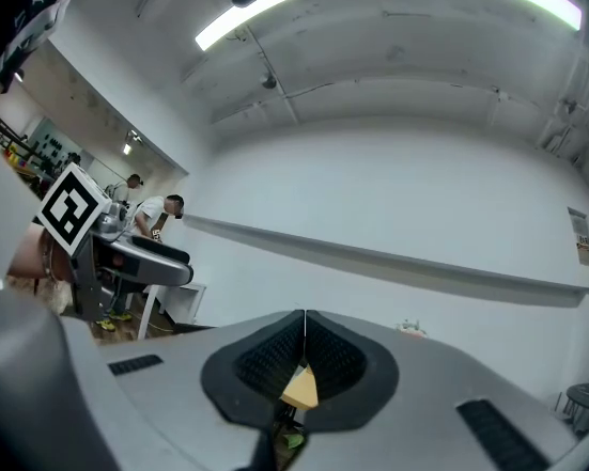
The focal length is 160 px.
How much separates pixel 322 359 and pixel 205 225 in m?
2.451

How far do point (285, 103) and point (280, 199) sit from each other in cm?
135.4

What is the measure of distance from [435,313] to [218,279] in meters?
1.953

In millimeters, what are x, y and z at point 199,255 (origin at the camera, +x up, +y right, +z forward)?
(-261, -1239, 1956)

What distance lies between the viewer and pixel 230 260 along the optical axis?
1.690 meters

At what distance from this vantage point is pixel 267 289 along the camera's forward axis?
1.364 metres

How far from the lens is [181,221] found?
101.57 inches

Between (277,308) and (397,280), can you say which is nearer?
(397,280)

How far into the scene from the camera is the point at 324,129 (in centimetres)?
174.9

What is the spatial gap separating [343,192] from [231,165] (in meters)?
1.855

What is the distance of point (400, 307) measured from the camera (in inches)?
35.27

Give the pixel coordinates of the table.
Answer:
(299, 389)

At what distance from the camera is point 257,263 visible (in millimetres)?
1526

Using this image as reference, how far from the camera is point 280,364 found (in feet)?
0.262

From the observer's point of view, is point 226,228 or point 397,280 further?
point 226,228

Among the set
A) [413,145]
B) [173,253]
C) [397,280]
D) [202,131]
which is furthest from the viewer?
[202,131]

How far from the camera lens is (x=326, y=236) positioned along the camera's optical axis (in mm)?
1165

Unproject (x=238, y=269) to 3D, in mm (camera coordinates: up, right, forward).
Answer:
(-344, -565, 1586)
